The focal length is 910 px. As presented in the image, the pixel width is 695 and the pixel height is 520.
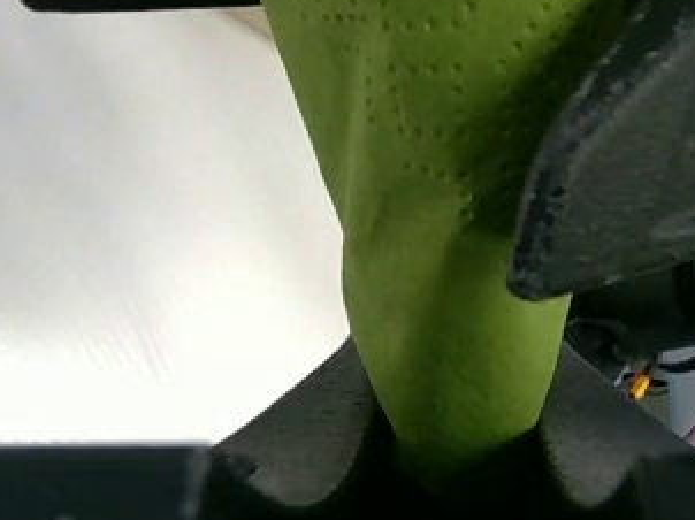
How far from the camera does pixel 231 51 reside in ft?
1.231

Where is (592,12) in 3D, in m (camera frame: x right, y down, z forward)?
(0.019, -0.020, 0.069)

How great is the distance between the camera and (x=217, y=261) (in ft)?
1.149

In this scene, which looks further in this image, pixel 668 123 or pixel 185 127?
pixel 185 127

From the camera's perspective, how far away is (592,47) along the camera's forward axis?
7.0 cm

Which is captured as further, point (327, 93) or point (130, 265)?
point (130, 265)

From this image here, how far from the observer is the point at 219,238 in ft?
1.159

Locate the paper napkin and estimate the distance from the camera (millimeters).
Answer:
[424, 5], 69 millimeters

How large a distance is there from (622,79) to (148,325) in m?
0.281

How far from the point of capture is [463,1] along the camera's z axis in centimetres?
6.8

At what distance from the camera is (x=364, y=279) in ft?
0.276

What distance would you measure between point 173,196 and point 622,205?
0.291 m

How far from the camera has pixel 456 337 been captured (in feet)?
0.269

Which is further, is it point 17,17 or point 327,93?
point 17,17

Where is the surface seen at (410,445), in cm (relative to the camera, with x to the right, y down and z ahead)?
(0.6, 1.8, 9.1)

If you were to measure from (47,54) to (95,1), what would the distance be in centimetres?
22.6

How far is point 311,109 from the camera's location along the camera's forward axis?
0.084m
